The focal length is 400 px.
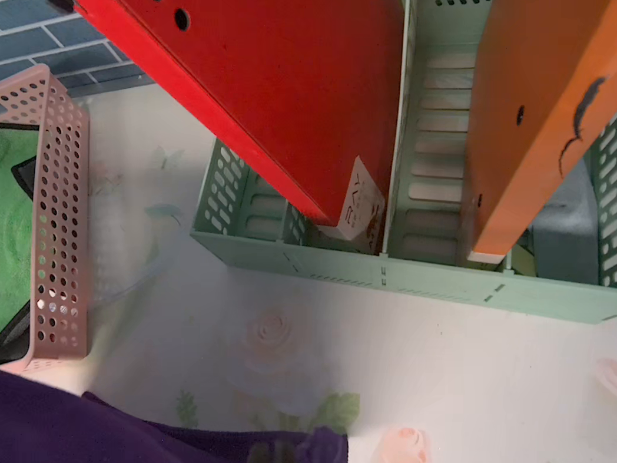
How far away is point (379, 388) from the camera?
357 mm

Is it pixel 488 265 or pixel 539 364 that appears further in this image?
pixel 539 364

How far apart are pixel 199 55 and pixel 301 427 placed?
0.30 meters

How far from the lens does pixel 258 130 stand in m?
0.21

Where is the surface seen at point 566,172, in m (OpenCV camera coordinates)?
(0.105, -0.023, 0.179)

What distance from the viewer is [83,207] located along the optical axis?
0.46 metres

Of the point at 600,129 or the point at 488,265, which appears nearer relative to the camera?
the point at 600,129

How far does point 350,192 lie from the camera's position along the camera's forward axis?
319 mm

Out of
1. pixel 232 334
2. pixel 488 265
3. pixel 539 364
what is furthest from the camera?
pixel 232 334

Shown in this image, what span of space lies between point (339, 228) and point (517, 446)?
211 millimetres

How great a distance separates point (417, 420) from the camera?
0.34 metres

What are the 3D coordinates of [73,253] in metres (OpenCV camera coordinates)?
(-0.274, 0.024, 0.430)

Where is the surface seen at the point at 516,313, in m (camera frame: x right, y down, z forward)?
(0.172, 0.065, 0.360)

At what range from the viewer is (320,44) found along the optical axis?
10.17 inches

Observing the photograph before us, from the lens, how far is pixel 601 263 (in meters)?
0.34

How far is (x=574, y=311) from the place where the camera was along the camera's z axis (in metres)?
0.33

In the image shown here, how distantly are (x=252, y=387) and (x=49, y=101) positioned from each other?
15.36 inches

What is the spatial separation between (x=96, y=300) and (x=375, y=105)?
0.36m

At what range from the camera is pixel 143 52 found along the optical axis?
0.509 ft

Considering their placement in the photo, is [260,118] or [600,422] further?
[600,422]

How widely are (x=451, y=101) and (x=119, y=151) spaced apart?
39.9 cm

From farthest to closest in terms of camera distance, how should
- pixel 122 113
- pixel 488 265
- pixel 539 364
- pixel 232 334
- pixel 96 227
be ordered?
pixel 122 113, pixel 96 227, pixel 232 334, pixel 539 364, pixel 488 265

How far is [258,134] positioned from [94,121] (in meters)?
0.42
